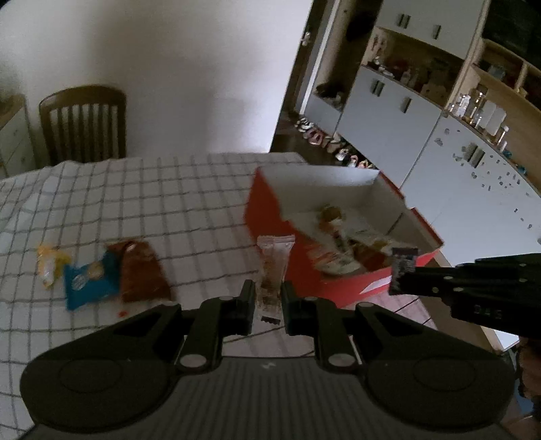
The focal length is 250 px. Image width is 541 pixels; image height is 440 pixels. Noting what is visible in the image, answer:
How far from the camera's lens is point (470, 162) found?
4.212 ft

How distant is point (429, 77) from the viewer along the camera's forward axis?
159.5 cm

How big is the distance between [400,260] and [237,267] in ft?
0.772

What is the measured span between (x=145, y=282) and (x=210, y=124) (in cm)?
104.4

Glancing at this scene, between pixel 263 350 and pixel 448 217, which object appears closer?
pixel 263 350

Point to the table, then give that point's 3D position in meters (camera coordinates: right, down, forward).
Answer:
[169,189], at (-0.183, -0.068, 0.447)

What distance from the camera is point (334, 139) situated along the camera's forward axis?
2461 mm

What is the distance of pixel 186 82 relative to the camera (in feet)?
3.051

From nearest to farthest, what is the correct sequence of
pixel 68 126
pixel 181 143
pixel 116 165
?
pixel 116 165, pixel 68 126, pixel 181 143

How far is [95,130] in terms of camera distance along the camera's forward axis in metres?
0.840

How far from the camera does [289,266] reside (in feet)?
1.003

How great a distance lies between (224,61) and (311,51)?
83.02 inches

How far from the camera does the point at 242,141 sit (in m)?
1.293

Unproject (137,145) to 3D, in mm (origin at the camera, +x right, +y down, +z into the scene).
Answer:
(-618, -382, 1043)

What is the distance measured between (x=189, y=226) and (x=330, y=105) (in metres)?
2.566

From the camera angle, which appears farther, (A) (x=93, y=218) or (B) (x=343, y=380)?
(A) (x=93, y=218)

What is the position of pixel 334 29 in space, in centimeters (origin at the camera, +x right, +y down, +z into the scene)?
(74.4, -218.6, 212.1)

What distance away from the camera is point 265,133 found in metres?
1.311
